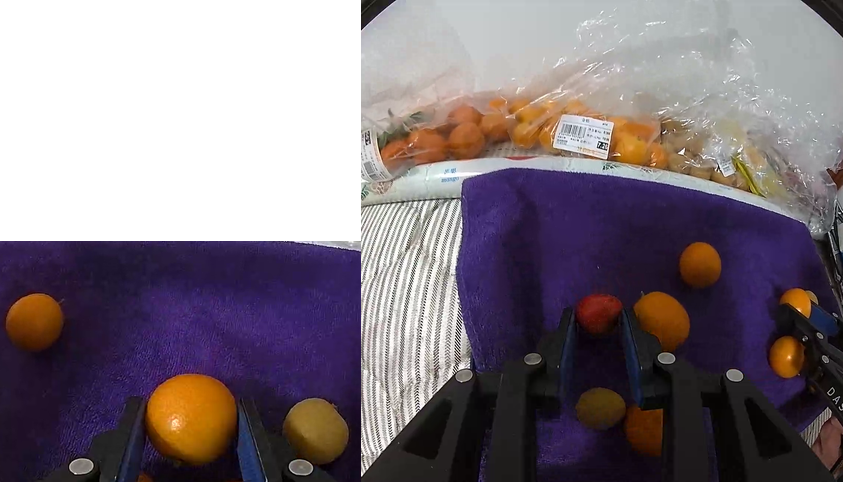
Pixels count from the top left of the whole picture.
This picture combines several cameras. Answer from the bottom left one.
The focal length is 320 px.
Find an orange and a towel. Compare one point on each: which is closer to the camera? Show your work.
Orange: at (191, 418), depth: about 10.2 cm
Towel: at (185, 305), depth: about 18.2 cm
Depths: 10.2 < 18.2
Answer: orange
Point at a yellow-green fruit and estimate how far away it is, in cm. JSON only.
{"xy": [316, 431], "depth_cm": 11.1}
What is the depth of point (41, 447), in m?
0.135
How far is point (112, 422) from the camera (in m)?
0.141
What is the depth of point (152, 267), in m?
0.184
